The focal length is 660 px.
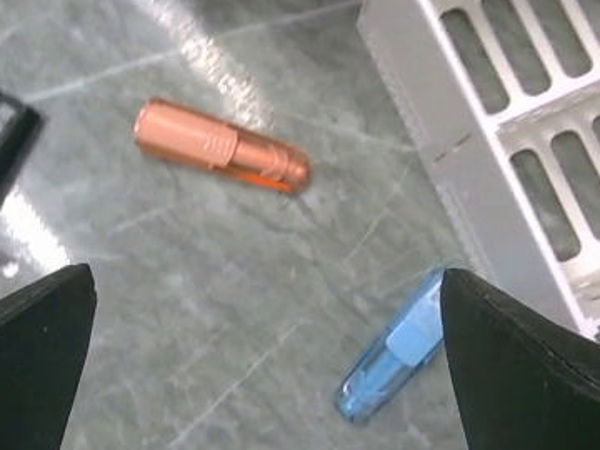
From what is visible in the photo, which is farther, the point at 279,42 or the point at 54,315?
the point at 279,42

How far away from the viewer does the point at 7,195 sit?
12.53 inches

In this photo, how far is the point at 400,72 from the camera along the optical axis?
0.982ft

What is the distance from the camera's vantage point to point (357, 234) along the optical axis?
323 millimetres

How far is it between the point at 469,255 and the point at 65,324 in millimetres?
230

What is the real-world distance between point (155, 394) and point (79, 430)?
1.57 inches

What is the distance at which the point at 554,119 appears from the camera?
32.7 centimetres

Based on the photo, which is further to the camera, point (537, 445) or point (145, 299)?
point (145, 299)

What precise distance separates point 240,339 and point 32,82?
0.542ft

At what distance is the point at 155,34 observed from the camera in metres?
0.328

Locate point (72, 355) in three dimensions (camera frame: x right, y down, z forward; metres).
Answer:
(-0.047, 0.027, 0.135)

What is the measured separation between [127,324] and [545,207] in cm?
21.3

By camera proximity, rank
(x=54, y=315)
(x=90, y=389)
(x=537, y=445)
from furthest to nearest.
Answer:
(x=90, y=389), (x=54, y=315), (x=537, y=445)

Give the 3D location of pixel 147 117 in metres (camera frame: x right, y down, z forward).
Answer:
(-0.073, -0.051, 0.311)

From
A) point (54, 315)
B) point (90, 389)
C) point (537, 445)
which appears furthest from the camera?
point (90, 389)

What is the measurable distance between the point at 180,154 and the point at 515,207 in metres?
0.156

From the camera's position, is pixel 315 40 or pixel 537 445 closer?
pixel 537 445

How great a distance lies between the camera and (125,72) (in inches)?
12.81

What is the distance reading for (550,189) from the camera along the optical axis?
327mm

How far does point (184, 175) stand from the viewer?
322 millimetres

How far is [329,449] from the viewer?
1.031 feet

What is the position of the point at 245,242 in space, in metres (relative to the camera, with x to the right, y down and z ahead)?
(-0.027, 0.008, 0.321)

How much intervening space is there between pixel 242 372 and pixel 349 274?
70 millimetres
